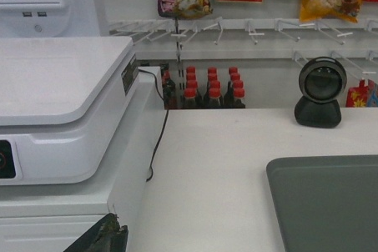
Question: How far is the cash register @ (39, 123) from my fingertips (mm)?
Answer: The fingertips are 255 mm from the cash register @ (39, 123).

